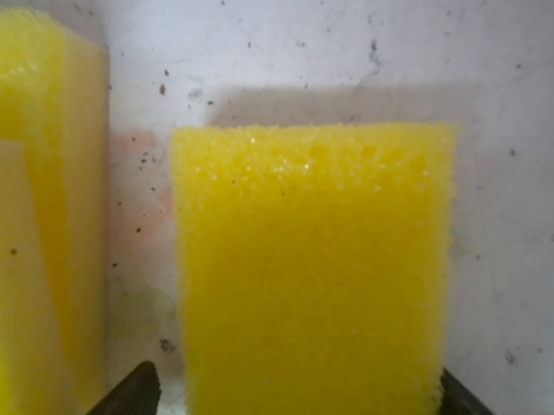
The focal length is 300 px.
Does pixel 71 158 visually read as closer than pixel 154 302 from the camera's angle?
Yes

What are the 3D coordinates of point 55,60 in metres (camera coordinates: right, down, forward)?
(-0.054, -0.034, 0.075)

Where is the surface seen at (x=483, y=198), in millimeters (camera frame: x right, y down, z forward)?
(62, -2, 87)

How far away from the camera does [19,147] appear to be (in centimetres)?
7.3

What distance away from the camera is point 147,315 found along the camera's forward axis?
0.10 metres

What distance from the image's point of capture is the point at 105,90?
92 mm

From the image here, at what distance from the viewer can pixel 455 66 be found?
0.08 metres

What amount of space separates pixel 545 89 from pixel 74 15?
0.460 feet

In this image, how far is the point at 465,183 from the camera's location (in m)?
0.09

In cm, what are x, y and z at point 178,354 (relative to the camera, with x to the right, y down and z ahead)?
(-3.4, 4.8, 10.5)

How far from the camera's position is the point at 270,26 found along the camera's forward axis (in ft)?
0.28

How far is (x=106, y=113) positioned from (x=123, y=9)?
0.03m

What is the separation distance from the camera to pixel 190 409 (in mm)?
78

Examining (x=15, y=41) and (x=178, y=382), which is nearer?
(x=15, y=41)

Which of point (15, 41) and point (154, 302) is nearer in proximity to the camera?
point (15, 41)

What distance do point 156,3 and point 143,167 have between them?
46 mm

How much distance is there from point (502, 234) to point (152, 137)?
0.11 meters

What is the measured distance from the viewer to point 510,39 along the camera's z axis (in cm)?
8.0

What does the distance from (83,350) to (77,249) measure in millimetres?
30

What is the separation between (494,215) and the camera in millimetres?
87

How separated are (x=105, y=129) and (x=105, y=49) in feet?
0.07
